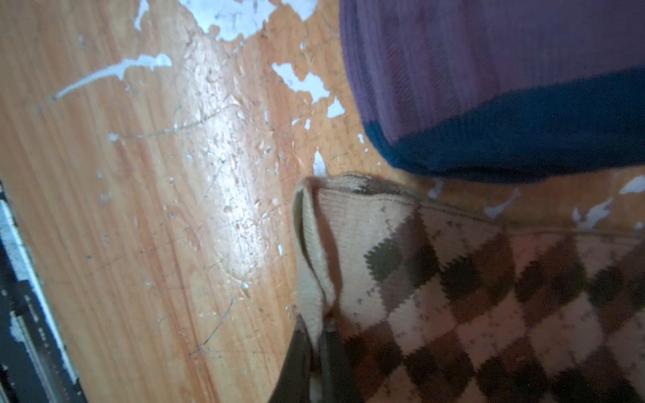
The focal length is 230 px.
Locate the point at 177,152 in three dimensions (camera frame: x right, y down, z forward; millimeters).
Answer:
(-56, -16, 91)

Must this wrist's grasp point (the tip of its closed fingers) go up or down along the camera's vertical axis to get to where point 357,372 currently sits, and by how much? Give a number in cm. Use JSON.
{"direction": "down", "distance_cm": 1.7}

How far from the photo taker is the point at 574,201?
86 millimetres

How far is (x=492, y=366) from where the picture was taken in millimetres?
85

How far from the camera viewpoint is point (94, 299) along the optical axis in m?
0.10

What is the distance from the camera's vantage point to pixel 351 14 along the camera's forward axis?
0.235ft

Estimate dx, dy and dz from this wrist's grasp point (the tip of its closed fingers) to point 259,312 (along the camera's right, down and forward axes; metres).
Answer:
(-0.024, -0.001, 0.007)

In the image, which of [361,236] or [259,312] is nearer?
[361,236]

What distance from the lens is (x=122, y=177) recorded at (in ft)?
0.31

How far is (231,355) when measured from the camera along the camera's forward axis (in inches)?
4.16

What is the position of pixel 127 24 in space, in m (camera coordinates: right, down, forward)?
(-0.071, -0.060, 0.085)

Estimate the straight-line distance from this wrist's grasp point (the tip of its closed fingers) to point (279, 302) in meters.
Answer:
0.02

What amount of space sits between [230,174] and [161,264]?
5.0 cm

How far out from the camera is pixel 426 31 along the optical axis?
0.226 feet

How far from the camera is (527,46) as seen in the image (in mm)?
72

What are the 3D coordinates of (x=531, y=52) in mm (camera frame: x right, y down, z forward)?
(69, -43, 72)

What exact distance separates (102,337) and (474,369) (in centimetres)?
16.3

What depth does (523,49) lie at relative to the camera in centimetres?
7.2

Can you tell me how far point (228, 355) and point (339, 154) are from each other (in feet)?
0.33

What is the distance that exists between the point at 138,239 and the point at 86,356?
6.7 centimetres

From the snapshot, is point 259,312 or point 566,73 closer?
point 566,73

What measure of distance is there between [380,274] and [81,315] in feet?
0.46

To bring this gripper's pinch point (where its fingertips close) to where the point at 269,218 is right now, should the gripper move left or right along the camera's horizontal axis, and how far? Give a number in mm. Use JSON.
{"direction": "left", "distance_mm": 18}
